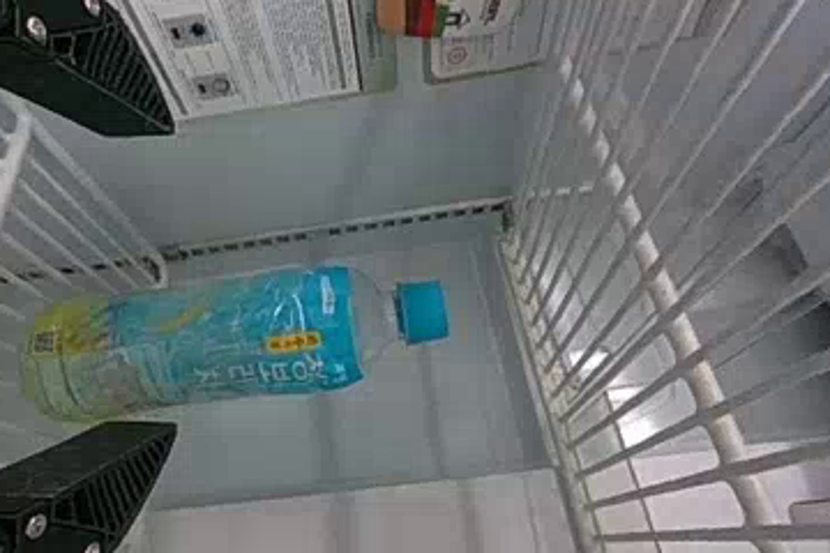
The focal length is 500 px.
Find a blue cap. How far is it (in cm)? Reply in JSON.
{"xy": [420, 305], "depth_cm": 23.6}
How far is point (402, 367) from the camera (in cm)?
37.5
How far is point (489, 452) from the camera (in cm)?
34.2
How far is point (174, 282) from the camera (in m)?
0.410
